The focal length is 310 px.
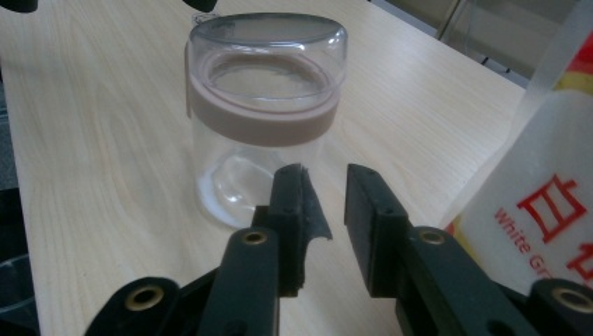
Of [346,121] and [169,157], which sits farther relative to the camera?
[346,121]

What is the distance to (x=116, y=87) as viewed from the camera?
28.1 centimetres

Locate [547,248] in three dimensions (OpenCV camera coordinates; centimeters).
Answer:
(8.7, 2.8, 10.5)

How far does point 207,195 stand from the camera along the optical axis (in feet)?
0.627

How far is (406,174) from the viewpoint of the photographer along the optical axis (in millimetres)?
267

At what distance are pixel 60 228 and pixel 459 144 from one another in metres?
0.344

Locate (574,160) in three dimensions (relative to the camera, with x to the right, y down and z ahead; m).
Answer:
(0.093, -0.003, 0.101)

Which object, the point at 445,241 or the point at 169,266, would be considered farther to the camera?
the point at 169,266

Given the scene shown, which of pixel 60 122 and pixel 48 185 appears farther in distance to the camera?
pixel 60 122

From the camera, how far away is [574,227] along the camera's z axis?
0.098m

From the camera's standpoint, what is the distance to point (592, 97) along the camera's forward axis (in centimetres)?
10.0

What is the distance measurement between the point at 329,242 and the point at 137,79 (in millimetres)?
242

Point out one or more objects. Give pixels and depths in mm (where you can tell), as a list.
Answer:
- pale wooden table [90,126]: 241 mm
- clear jar [262,115]
- white bag [546,196]: 107 mm

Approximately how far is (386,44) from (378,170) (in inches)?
11.71

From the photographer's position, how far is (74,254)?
17.0cm

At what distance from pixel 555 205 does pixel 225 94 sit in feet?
0.440

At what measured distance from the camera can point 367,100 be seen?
1.134 ft

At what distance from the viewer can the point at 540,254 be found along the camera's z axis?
0.107 metres
